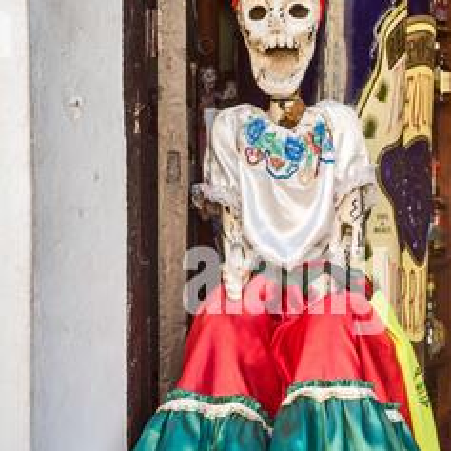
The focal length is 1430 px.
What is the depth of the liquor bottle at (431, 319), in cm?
555.9
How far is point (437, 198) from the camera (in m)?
5.684
